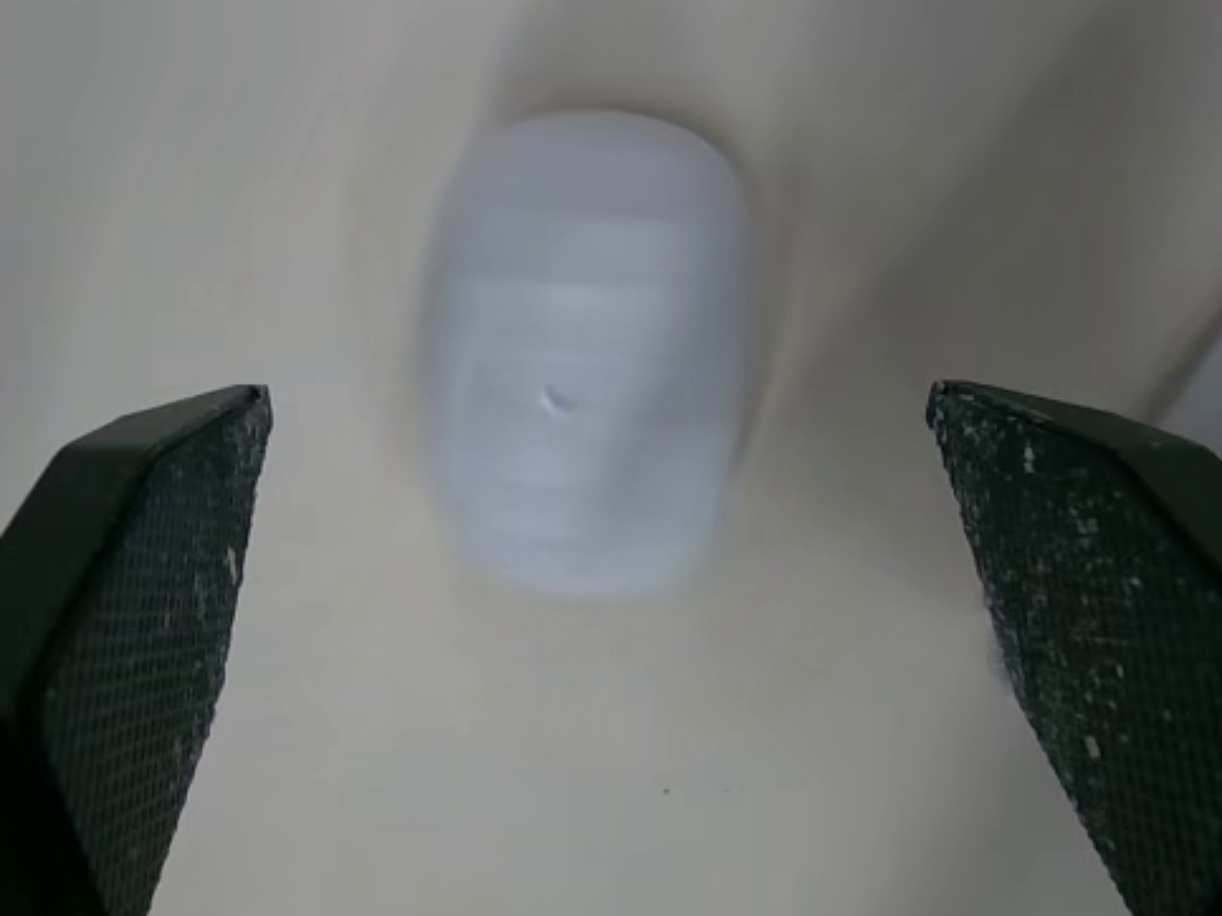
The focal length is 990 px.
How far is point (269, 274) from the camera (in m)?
0.141
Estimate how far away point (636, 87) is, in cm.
12.9
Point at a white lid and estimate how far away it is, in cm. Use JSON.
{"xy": [583, 385], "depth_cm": 11.8}
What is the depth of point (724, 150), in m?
0.127
